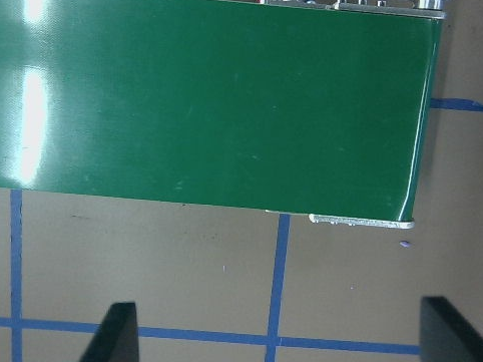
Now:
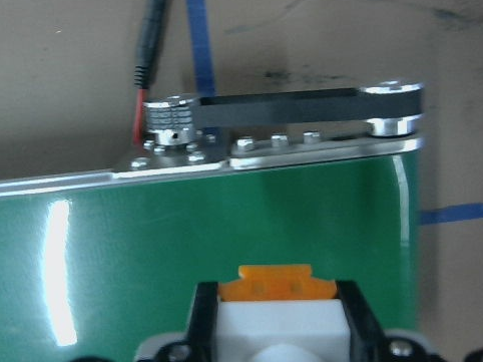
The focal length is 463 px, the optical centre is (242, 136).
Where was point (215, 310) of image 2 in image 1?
on the gripper
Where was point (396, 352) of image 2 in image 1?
on the gripper
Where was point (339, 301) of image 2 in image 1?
on the gripper
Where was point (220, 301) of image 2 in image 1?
on the gripper
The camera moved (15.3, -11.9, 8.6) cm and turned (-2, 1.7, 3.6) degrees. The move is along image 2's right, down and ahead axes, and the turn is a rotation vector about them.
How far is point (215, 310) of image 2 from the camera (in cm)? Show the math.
Match in image 1: it moves with the camera, so can't triangulate
Estimated depth ≈ 13.7 cm
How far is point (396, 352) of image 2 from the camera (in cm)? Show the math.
Match in image 1: it moves with the camera, so can't triangulate
Estimated depth ≈ 11.0 cm
